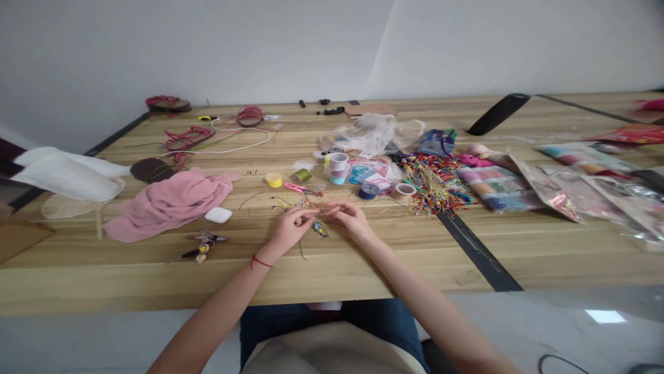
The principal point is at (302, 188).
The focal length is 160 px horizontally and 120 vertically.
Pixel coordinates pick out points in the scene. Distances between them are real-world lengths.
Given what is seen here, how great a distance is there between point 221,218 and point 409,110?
107.1cm

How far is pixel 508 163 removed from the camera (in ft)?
1.687

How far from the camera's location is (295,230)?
33.4 centimetres

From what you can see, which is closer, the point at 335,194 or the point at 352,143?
the point at 335,194

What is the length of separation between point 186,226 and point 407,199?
594mm

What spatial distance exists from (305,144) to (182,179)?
449 millimetres

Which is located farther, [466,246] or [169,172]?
[169,172]

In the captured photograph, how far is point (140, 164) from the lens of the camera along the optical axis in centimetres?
53.3

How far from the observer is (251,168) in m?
0.558

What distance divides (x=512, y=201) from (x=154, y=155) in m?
1.166

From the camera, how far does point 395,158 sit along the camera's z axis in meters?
0.563

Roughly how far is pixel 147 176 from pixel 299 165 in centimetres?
46.7

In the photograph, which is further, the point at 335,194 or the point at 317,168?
the point at 317,168

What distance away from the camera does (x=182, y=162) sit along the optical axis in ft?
1.934

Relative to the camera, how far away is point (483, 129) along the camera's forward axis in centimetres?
64.5

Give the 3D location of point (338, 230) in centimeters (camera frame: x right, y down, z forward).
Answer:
(8.6, 13.2, 38.2)

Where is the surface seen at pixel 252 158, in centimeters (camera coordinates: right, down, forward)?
(-18.4, -14.6, 60.2)

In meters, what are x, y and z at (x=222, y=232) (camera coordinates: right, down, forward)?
(-0.195, 0.145, 0.395)

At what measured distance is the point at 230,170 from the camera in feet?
1.798

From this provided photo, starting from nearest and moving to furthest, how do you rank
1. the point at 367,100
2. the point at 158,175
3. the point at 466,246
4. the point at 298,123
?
the point at 466,246
the point at 158,175
the point at 298,123
the point at 367,100

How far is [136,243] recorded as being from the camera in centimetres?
40.4

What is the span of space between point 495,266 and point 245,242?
52.7 cm

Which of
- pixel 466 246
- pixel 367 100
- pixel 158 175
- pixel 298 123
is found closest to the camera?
pixel 466 246
